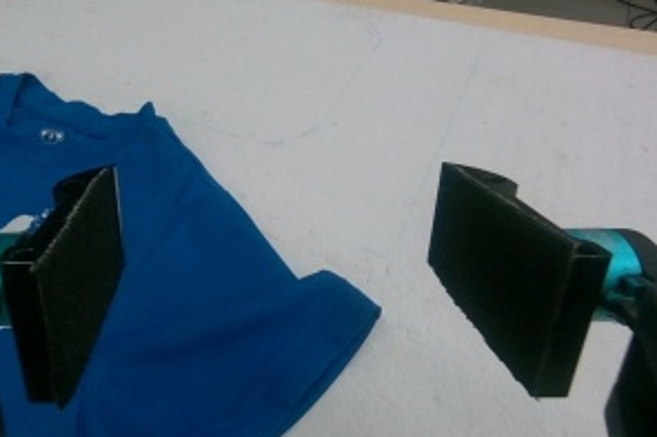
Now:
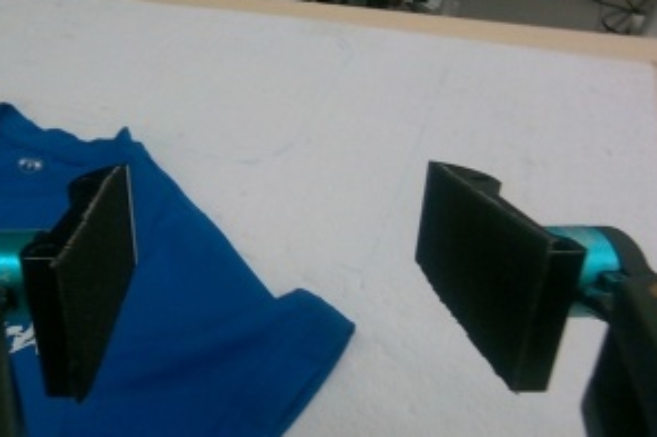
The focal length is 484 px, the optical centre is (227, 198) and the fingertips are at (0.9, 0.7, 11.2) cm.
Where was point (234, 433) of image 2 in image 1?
[253, 411]
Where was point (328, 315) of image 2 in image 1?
[353, 297]
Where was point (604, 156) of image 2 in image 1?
[641, 153]
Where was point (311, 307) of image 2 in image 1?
[336, 289]
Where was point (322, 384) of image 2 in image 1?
[346, 367]
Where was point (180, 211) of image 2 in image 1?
[203, 189]
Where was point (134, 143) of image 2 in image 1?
[158, 118]
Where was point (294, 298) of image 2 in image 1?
[318, 280]
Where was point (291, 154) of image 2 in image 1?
[317, 136]
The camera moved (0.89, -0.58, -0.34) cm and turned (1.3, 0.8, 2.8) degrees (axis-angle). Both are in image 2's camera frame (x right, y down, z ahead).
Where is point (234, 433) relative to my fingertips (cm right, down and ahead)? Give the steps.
In image 1: (253, 411)
Lens distortion: small
With the camera's turn undone = (253, 411) rotated by (-1.3, -0.8, -2.8) degrees = (257, 423)
Disparity in x = 257 − 234 = 23 px
Pixels from centre = 257 − 227 = 30 px
Depth = (focal length × move right − pixels from centre × move ahead) ÷ disparity = (484 × 0.89 − 30 × (-0.34)) ÷ 23 = (430.76 − (-10.2)) ÷ 23 = 440.96 ÷ 23 = 19.2 cm
Right of the camera = (x − centre x) × depth ÷ focal length = (234 − 227) × 19.2 ÷ 484 = 0.3 cm
Down from the camera = (y − centre y) × depth ÷ focal length = (433 − 198) × 19.2 ÷ 484 = 9.3 cm
Offset = (right, down, depth) − fingertips = (0.3, 9.3, 19.2) − (0.9, 0.7, 11.2) = (-0.6, 8.6, 8.0) cm
Between the fingers? no
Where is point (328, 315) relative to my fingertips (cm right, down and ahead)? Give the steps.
In image 1: (353, 297)
Lens distortion: small
With the camera's turn undone = (353, 297) rotated by (-1.3, -0.8, -2.8) degrees = (351, 302)
Disparity in x = 351 − 328 = 23 px
Pixels from centre = 351 − 227 = 124 px
Depth = (focal length × move right − pixels from centre × move ahead) ÷ disparity = (484 × 0.89 − 124 × (-0.34)) ÷ 23 = (430.76 − (-42.16)) ÷ 23 = 472.92 ÷ 23 = 20.6 cm
Right of the camera = (x − centre x) × depth ÷ focal length = (328 − 227) × 20.6 ÷ 484 = 4.3 cm
Down from the camera = (y − centre y) × depth ÷ focal length = (315 − 198) × 20.6 ÷ 484 = 5.0 cm
Offset = (right, down, depth) − fingertips = (4.3, 5.0, 20.6) − (0.9, 0.7, 11.2) = (3.4, 4.3, 9.4) cm
Between the fingers? no
